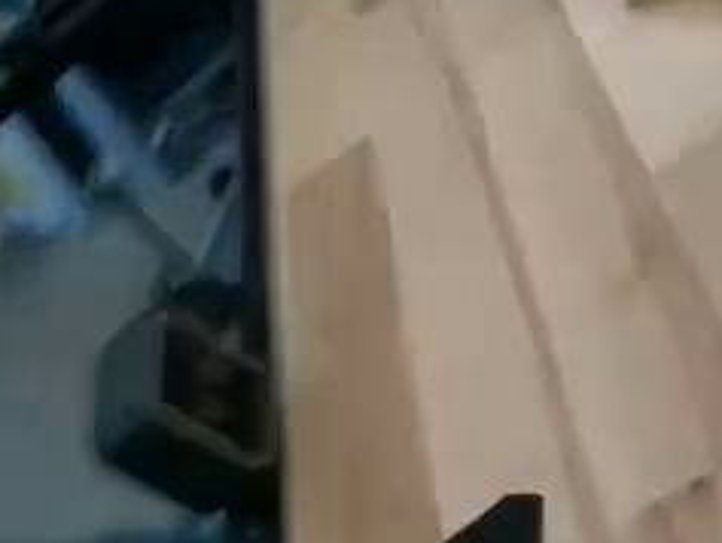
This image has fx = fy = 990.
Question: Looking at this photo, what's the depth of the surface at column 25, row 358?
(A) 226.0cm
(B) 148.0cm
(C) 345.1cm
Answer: (A) 226.0cm

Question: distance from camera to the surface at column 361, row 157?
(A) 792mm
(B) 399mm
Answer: (B) 399mm

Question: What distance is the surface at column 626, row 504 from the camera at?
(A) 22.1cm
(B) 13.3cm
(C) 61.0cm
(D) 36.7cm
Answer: (A) 22.1cm

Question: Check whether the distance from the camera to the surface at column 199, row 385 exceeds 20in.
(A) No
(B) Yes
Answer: (A) No

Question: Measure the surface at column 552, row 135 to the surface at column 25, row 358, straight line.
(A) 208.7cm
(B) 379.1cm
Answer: (A) 208.7cm

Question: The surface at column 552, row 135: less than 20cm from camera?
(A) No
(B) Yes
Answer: (A) No

